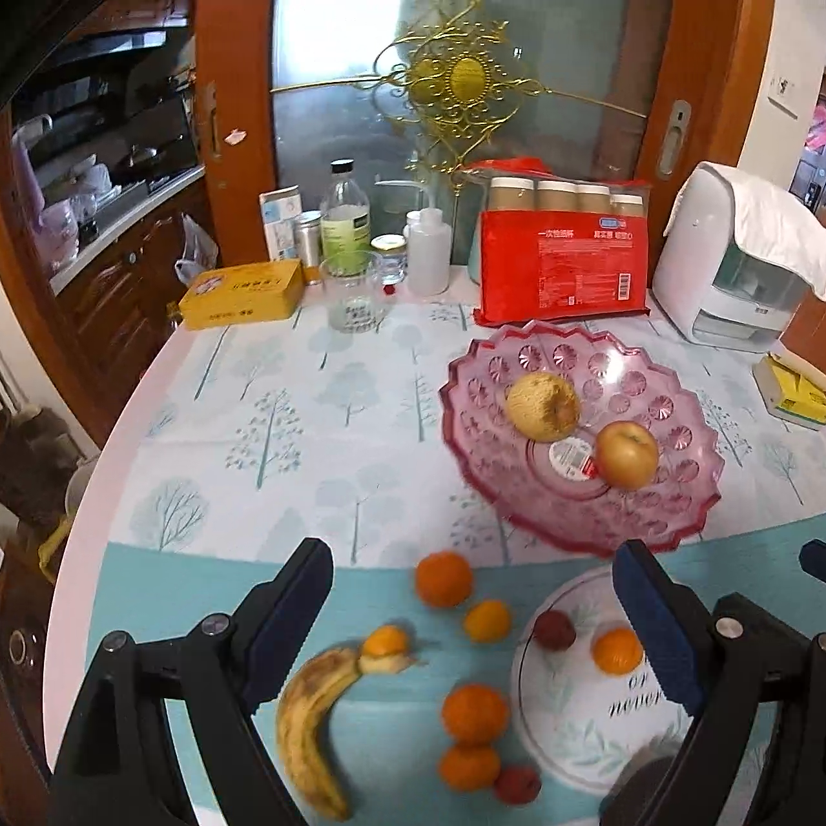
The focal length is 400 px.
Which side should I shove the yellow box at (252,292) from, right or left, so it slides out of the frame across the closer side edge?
right
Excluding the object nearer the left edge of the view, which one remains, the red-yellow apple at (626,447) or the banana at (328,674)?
the red-yellow apple
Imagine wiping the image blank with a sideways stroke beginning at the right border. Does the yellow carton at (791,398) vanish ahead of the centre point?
yes
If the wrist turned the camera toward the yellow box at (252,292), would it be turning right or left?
left
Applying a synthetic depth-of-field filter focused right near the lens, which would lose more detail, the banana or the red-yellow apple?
the red-yellow apple
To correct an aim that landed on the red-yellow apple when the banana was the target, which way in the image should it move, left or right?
left
